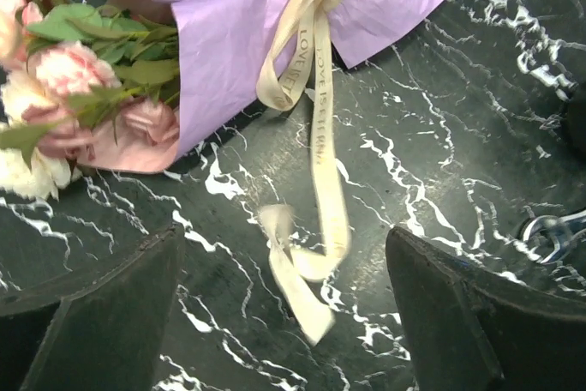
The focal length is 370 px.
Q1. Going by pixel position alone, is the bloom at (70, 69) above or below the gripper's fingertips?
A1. above

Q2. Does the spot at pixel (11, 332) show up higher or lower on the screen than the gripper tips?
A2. lower

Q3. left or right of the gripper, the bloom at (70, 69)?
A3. left

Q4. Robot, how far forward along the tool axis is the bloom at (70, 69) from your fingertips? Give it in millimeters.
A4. 149

